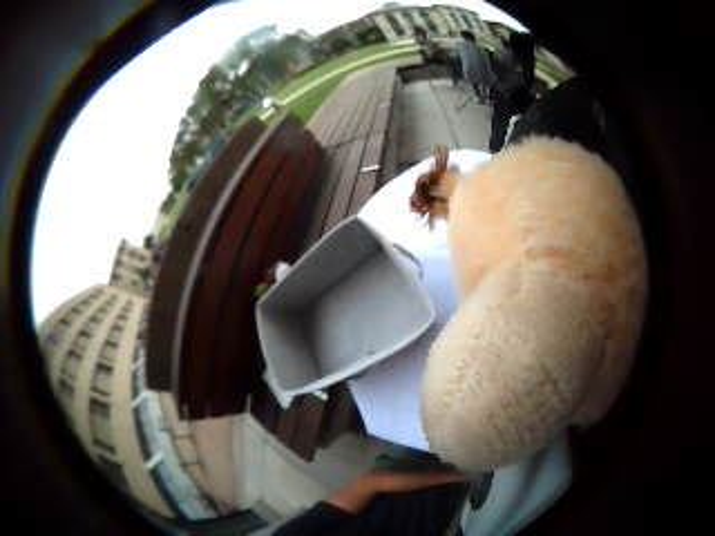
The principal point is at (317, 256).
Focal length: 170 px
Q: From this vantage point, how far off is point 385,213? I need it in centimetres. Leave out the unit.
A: 44.8
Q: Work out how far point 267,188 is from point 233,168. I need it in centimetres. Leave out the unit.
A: 30.5
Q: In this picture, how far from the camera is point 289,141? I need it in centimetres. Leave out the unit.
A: 120.3
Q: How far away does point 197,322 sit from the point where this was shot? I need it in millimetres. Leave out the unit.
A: 756
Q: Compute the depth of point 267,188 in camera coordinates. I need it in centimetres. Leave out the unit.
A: 107.7
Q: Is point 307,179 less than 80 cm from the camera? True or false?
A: false
